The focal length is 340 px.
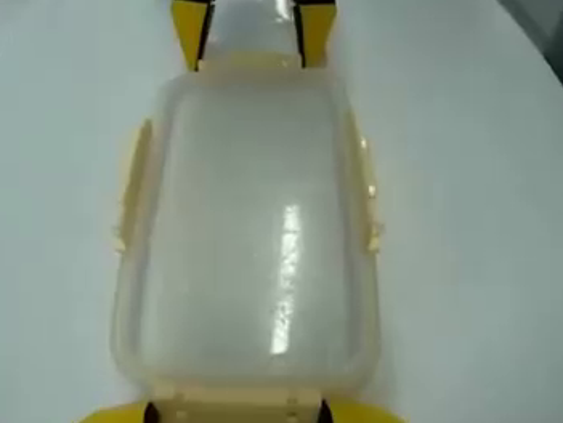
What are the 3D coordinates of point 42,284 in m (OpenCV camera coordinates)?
(-0.119, 0.034, 0.137)

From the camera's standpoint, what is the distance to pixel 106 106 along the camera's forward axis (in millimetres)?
193

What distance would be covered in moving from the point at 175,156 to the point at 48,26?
0.915ft

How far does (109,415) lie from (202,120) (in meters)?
0.15

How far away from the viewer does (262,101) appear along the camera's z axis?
187 millimetres

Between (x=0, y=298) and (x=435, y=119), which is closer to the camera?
(x=0, y=298)

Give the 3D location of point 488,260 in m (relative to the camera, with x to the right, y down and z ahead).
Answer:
(0.105, 0.021, 0.148)

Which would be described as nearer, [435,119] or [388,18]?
[435,119]

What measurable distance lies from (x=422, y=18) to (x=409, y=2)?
0.102 feet

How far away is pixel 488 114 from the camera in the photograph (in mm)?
195

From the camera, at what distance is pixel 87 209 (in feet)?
0.52

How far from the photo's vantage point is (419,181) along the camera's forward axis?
16.7cm

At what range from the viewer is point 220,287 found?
0.441 ft

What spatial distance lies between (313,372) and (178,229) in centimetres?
8.4

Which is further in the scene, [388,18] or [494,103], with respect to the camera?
[388,18]

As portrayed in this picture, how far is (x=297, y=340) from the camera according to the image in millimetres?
124

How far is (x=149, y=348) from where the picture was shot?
120 mm

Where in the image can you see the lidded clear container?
[247,241]
